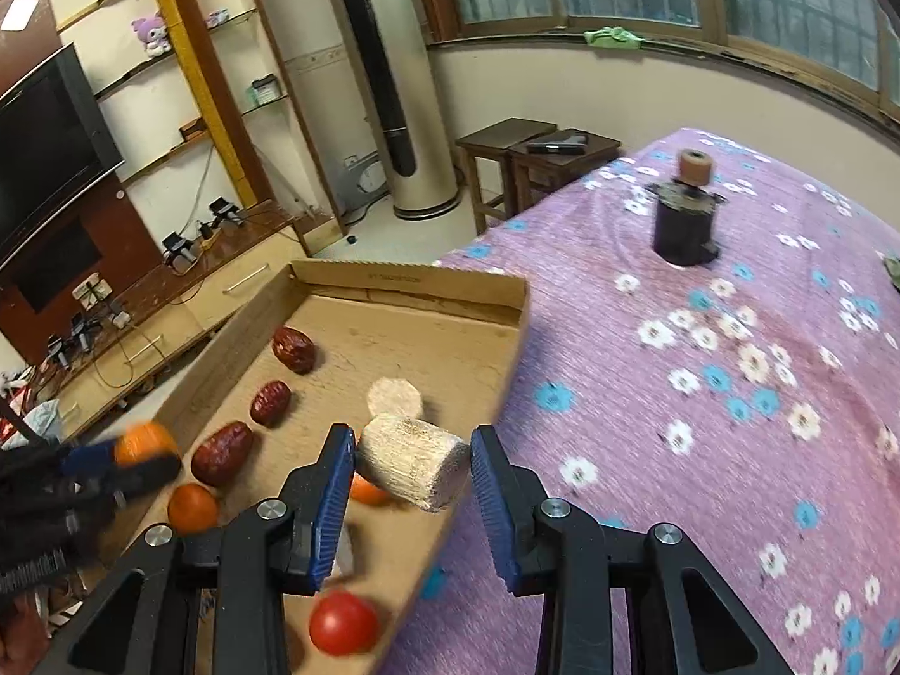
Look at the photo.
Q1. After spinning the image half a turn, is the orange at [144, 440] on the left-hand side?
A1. no

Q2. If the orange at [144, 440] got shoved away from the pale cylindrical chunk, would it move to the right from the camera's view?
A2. no

